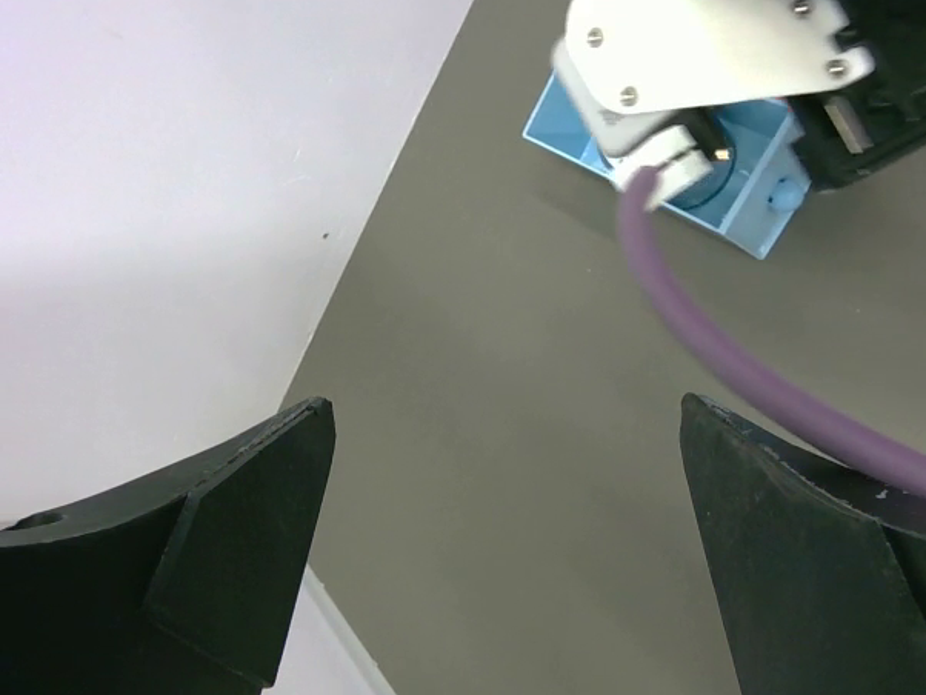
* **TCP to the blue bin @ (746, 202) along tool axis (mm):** 178
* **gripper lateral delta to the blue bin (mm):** 128 to the right
